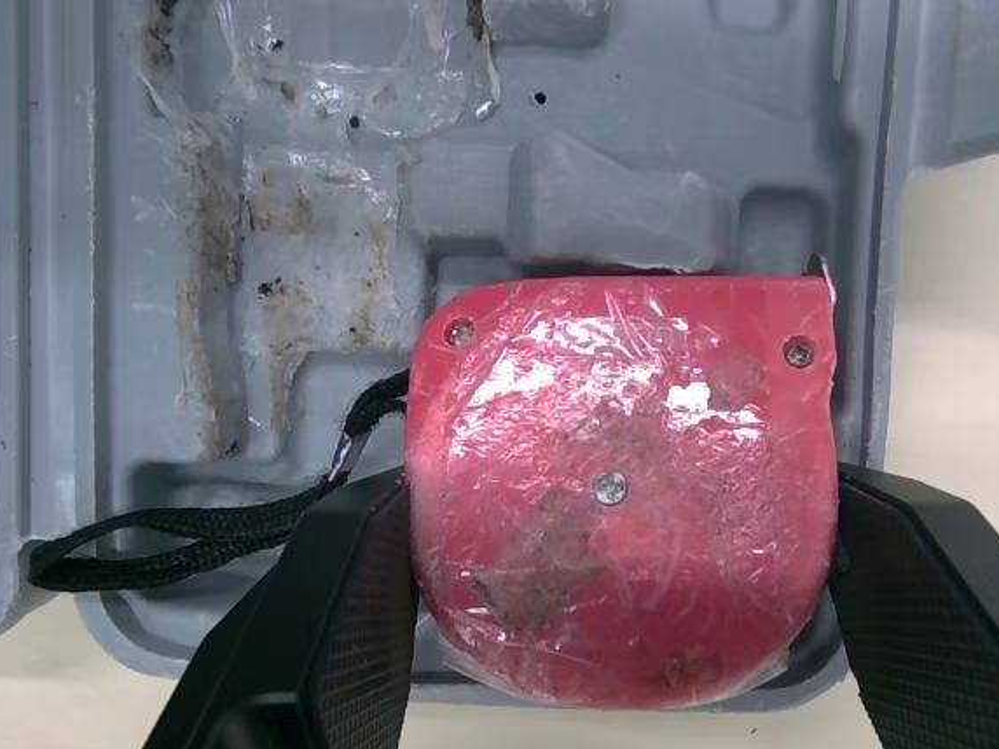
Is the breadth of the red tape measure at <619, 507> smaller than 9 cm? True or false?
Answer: true
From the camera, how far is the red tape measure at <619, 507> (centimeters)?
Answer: 8.6
